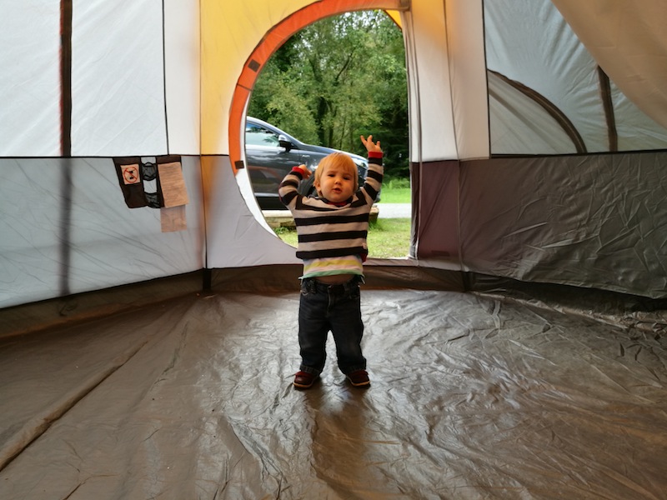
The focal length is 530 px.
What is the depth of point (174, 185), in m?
3.49
